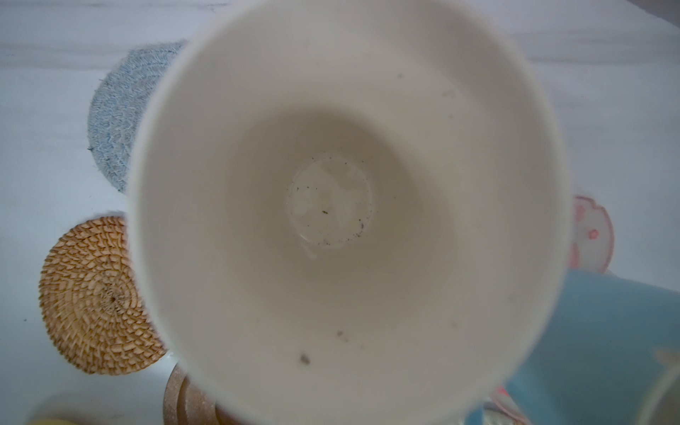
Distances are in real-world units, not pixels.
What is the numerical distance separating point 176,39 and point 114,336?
0.207 metres

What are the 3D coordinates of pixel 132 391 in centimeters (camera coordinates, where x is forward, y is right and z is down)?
(17.7, -14.8, 13.3)

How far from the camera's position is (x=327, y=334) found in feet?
0.266

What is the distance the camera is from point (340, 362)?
71 mm

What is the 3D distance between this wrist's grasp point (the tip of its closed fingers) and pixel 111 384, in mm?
198

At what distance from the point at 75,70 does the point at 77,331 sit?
0.588 ft

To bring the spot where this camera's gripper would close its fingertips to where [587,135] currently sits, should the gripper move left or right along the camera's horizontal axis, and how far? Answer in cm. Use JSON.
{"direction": "right", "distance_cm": 18.7}

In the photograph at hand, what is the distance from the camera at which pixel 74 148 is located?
0.577 ft

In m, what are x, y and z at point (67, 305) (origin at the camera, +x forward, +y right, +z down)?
(0.172, -0.190, 0.072)

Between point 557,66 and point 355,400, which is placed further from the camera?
point 557,66

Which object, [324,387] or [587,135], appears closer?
[324,387]

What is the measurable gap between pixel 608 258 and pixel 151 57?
0.356 meters

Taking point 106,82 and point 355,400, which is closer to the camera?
point 355,400

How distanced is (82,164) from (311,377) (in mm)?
222

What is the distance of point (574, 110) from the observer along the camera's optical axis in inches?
6.79

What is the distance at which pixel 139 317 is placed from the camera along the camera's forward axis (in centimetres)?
17.2

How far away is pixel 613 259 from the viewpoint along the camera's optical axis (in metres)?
0.172

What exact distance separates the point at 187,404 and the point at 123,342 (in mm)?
63

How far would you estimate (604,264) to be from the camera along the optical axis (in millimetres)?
171

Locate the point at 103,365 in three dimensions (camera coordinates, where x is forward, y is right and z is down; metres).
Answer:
(0.172, -0.164, 0.112)

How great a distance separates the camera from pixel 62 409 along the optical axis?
178mm

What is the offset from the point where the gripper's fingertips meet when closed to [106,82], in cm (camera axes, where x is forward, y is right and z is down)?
(7.7, -16.1, -13.0)

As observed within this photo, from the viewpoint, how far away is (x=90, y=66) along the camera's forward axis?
0.575ft

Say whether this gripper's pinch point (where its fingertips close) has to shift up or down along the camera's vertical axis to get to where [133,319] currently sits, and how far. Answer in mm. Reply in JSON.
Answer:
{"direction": "down", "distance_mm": 31}

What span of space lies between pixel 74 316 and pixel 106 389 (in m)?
0.056
